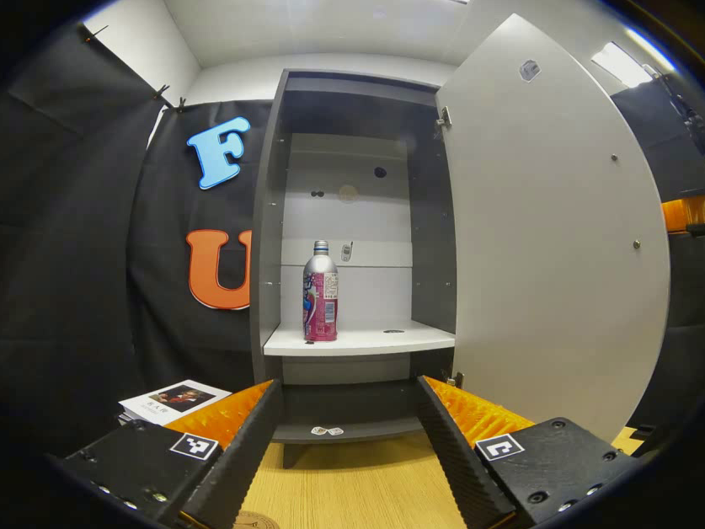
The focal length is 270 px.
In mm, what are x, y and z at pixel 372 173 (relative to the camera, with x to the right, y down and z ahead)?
(57, -294, 729)

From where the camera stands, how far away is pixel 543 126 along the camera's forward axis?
0.242 meters

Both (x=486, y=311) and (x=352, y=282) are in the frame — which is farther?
(x=352, y=282)

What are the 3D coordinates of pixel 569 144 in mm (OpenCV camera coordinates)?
(257, -162, 210)

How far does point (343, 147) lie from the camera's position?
718 mm

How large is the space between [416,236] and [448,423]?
632mm

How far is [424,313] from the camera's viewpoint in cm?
64.3

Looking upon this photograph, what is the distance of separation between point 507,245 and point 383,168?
0.503 meters

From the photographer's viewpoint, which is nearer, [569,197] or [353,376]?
[569,197]

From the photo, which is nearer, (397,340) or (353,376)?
(397,340)

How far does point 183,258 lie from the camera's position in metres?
0.790

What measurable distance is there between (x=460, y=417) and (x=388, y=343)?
1.108ft

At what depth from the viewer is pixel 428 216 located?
1.990 feet

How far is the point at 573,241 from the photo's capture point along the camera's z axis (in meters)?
0.230

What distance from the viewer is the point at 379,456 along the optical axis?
45.9cm

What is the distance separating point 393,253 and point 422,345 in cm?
36.3

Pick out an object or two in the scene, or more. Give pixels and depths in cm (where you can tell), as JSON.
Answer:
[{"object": "grey cabinet", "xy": [267, 211], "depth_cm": 43.7}, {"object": "white shelf", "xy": [376, 341], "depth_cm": 44.6}, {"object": "round brown coaster", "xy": [255, 526]}, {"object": "pink label", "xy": [320, 291], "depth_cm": 45.6}, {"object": "wooden table", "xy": [360, 505]}]

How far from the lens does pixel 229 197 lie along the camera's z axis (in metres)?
0.872
